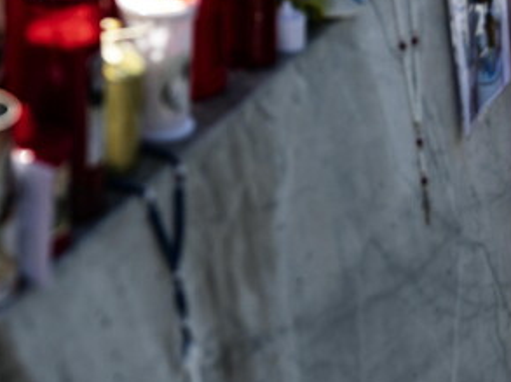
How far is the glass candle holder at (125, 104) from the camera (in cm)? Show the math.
Endpoints: (116, 19), (121, 173)
True span ≈ 20.8 cm
Span in the image = sqrt((121 - 116)^2 + (173 - 19)^2) = 154 px
Focal length ≈ 1430 px
Depth = focal length * true span / span in the image = 1430 * 20.8 / 154 = 193.1 cm
